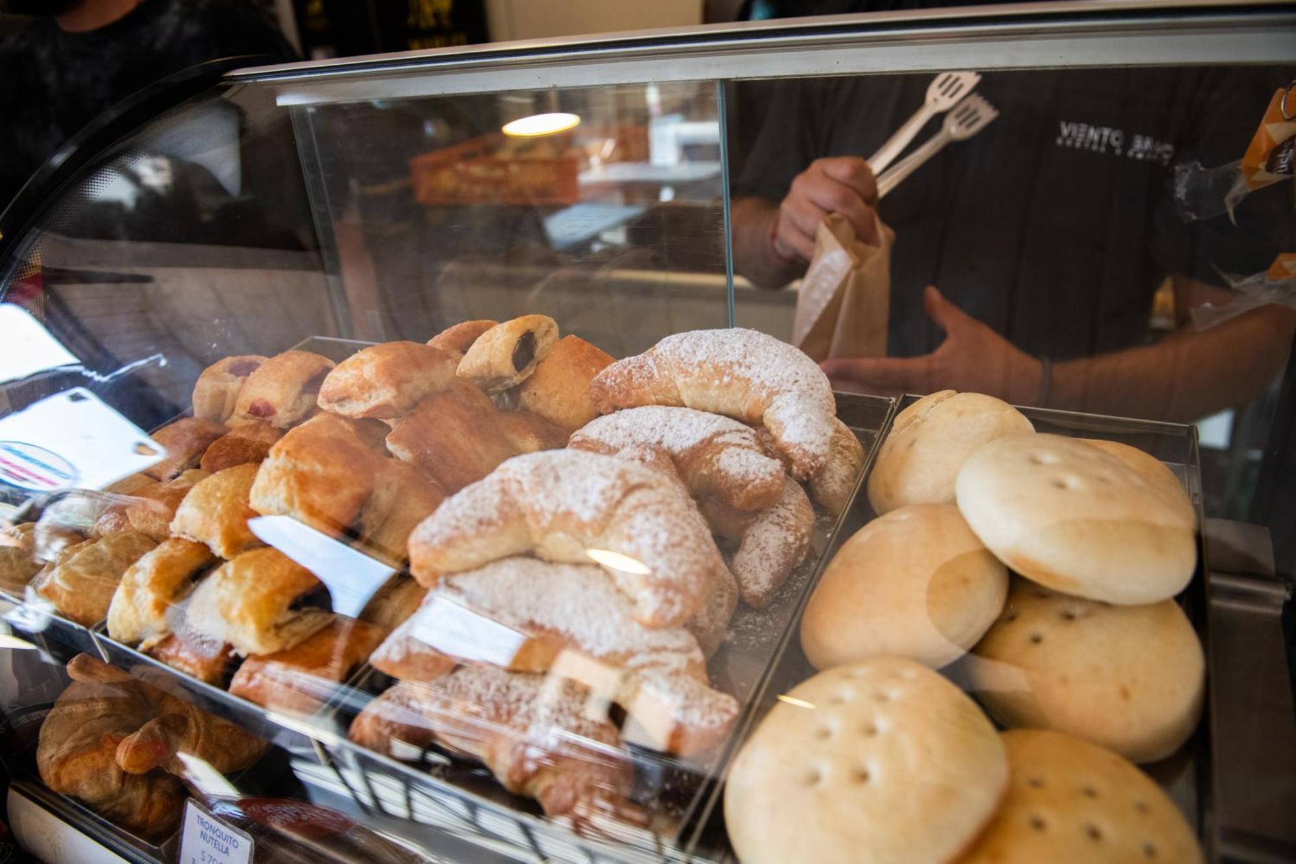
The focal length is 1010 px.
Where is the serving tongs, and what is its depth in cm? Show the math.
Position in the image: (937, 143)
Endpoints: (877, 190), (989, 103)
Apparent size = √((989 - 877)² + (190 - 103)²) = 142 px
True size ≈ 11.9 cm
Distance from the camera = focal length × true size / apparent size = 1010 × 11.9 / 142 = 84.6 cm
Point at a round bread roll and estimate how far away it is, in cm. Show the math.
Position in the image: (1077, 520)
Endpoints: (960, 471), (1191, 570)
Apparent size = √((1191 - 960)² + (570 - 471)²) = 251 px
True size ≈ 11.6 cm
Distance from the camera = focal length × true size / apparent size = 1010 × 11.6 / 251 = 46.7 cm
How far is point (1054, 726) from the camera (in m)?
0.446
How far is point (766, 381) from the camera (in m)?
0.572
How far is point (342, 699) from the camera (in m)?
0.506
